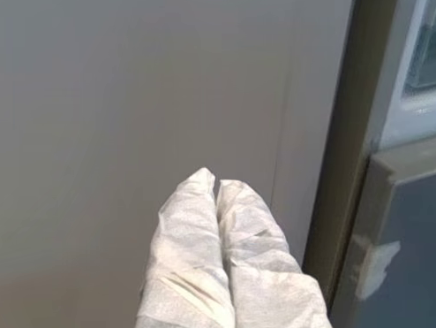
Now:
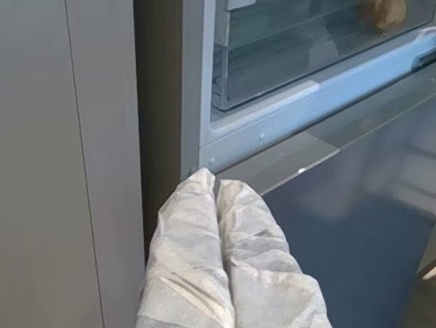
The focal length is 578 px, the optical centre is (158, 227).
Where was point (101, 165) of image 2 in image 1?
[297, 119]
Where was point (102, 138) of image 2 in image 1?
[304, 94]
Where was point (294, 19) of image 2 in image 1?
out of view
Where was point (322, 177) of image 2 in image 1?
out of view
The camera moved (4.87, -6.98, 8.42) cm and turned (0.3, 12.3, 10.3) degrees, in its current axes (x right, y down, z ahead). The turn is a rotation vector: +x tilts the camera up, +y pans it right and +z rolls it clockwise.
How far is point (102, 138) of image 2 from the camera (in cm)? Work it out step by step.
In image 1: (304, 94)
Lens distortion: small
With the camera's turn undone = (304, 94) rotated by (-0.3, -12.3, -10.3) degrees = (153, 88)
Disparity in x = 153 - 102 = 51 px
Pixels from centre = 153 - 158 = -5 px
Depth = (focal length * move right - pixels from centre * move ahead) / disparity = (578 * 4.87 - (-5) * 8.42) / 51 = (2814.86 - (-42.1)) / 51 = 2856.96 / 51 = 56.0 cm
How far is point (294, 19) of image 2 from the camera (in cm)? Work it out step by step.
In image 1: out of view, so can't triangulate
Depth by eye: about 66.5 cm
